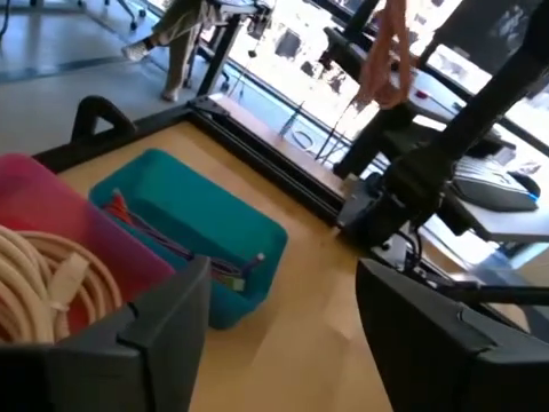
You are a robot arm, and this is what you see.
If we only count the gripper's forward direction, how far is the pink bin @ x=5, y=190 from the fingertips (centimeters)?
20.7 cm

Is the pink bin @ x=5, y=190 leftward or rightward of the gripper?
left

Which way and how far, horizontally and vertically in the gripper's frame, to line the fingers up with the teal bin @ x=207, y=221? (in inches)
left 2.4 in, down 4.3 in

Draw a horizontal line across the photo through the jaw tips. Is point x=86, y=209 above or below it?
above

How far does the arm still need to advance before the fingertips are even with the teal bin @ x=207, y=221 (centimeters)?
31.8 cm

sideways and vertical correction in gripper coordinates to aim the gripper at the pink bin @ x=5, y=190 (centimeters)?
left 22.1 cm, down 3.7 cm

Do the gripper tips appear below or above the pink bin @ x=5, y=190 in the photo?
below

